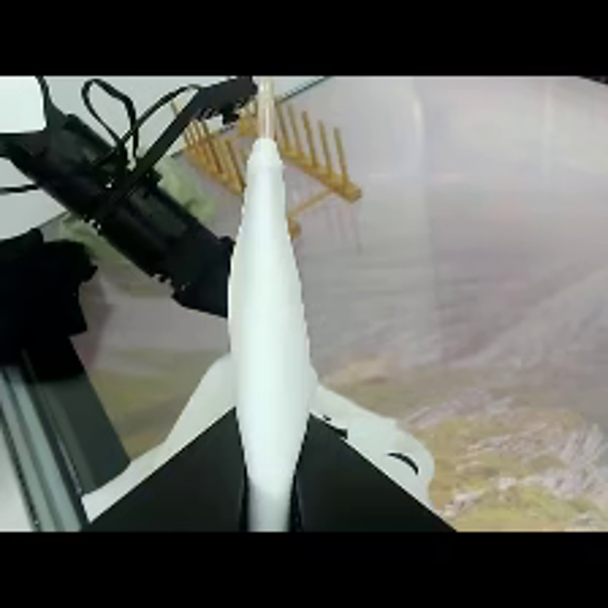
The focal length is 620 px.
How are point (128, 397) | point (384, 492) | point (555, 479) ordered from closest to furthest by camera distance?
1. point (384, 492)
2. point (555, 479)
3. point (128, 397)

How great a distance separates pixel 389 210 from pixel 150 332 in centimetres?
36.2

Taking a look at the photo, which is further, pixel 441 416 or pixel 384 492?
pixel 441 416

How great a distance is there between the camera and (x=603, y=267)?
66.8 centimetres

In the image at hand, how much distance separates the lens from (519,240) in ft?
2.420

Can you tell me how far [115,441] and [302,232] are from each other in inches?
15.30

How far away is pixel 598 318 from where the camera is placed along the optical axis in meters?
0.623

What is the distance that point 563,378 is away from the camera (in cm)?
59.0

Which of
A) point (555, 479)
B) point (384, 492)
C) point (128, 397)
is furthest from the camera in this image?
point (128, 397)

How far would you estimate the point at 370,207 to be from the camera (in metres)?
0.868

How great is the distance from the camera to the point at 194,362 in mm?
743

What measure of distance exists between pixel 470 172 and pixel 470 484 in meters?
0.489

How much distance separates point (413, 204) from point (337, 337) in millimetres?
253

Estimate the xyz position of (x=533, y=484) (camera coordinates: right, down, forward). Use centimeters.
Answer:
(22.7, 12.6, 52.5)

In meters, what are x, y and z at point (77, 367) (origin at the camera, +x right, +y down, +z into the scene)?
(-0.237, 0.041, 0.791)

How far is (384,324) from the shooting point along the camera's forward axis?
2.322ft

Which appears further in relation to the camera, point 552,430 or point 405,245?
point 405,245

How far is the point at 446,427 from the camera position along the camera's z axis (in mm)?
590

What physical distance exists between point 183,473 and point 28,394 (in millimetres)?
704

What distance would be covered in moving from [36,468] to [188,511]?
2.060 feet

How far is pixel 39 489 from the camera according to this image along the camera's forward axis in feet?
2.204

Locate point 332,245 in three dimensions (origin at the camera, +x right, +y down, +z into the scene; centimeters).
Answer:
(9.2, -12.1, 83.2)

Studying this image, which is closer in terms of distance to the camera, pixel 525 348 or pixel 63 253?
pixel 525 348
